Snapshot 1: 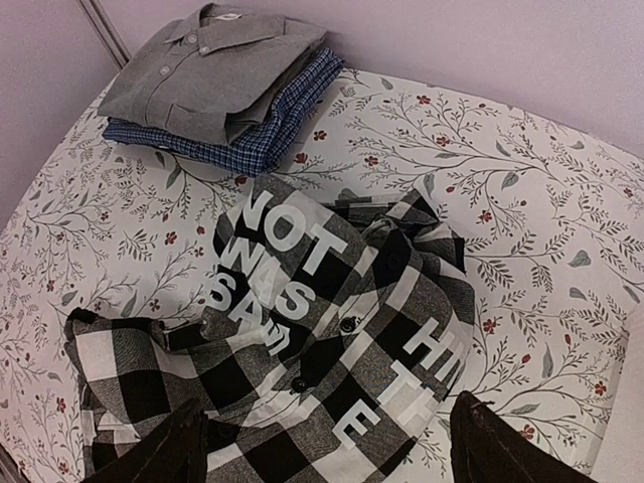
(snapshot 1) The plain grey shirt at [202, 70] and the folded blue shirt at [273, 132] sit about 4.6 inches from each other.
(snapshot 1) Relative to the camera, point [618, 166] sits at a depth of 12.9 inches.
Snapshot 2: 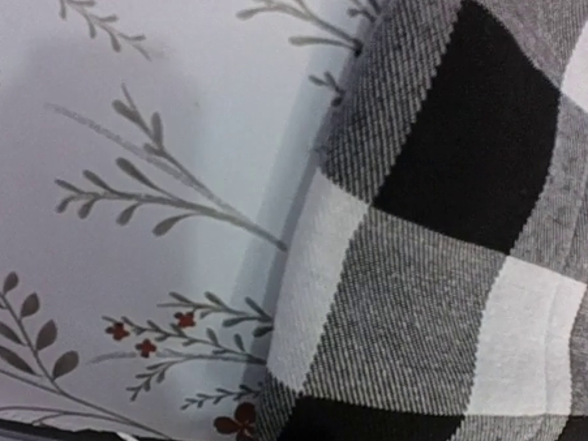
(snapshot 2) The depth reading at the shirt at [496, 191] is 3.4 inches.
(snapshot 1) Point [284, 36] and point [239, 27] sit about 2.2 inches from each other.
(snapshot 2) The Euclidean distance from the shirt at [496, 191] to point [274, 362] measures 2.2 inches.
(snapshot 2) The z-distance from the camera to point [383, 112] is 2.9 inches.
